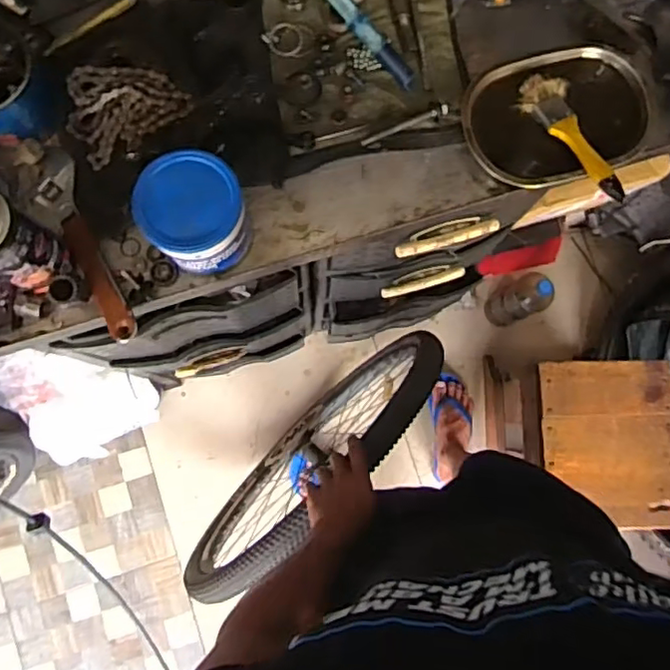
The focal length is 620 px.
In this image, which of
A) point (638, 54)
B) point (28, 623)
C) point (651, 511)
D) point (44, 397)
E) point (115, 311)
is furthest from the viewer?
point (28, 623)

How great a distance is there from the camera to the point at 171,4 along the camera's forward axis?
0.727 meters

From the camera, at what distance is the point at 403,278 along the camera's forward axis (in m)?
1.008

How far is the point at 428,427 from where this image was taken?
150.3 cm

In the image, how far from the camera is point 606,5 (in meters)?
0.757

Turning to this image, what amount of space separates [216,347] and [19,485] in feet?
2.295

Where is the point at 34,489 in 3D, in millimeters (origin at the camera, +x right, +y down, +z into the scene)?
(-694, 356, 1436)

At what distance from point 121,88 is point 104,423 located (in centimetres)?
81.0

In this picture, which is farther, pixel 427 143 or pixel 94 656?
pixel 94 656

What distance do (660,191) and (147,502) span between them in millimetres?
1324

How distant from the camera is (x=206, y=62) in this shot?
0.725 meters

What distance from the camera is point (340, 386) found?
1.427m

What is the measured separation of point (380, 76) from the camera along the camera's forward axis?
70.8 centimetres

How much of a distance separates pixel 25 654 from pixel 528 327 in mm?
1404

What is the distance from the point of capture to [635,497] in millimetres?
1117

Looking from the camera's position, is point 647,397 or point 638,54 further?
point 647,397

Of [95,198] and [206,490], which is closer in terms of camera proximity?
[95,198]

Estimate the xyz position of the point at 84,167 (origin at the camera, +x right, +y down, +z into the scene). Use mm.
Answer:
(-277, -185, 685)

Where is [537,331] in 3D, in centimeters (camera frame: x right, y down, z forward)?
(50.7, -0.9, 153.2)

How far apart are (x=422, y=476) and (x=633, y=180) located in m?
0.798

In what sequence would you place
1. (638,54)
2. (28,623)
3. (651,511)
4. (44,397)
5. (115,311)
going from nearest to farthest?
1. (115,311)
2. (638,54)
3. (651,511)
4. (44,397)
5. (28,623)

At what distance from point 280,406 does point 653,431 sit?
2.743 feet

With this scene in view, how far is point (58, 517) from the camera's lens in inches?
56.58
